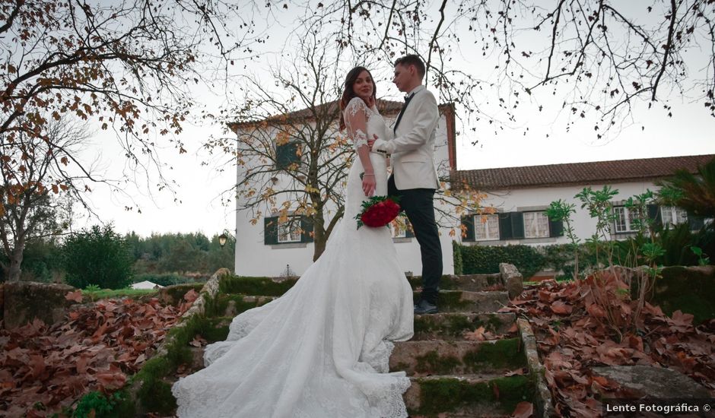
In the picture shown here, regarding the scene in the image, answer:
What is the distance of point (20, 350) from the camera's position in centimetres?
429

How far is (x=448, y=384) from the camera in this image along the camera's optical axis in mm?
3100

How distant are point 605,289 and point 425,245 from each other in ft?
5.29

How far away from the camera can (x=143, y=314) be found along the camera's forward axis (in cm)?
500

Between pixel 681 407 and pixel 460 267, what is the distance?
63.3 feet

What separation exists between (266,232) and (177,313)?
16265mm

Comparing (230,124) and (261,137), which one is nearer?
(230,124)

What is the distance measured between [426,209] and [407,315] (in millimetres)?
957

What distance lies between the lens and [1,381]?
12.1 ft

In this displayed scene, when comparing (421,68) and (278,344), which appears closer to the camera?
(278,344)

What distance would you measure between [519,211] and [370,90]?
2032cm

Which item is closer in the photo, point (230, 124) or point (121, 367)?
point (121, 367)

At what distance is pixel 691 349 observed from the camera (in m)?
3.57

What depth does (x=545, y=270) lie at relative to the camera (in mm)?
22344

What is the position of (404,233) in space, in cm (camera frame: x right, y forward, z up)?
(210, 2050, -111)

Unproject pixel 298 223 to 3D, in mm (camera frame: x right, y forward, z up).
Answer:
(-1745, 13523, -439)

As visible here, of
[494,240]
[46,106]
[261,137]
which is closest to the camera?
[46,106]

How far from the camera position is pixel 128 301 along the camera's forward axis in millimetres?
5465

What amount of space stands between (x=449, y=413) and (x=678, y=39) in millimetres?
4279

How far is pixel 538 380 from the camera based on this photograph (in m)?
2.88

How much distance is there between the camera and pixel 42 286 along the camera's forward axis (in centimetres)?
531

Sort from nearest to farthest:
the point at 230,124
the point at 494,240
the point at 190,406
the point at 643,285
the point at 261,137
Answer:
the point at 190,406 → the point at 643,285 → the point at 230,124 → the point at 261,137 → the point at 494,240

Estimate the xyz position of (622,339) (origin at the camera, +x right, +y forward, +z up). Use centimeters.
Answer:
(215, 371, -106)
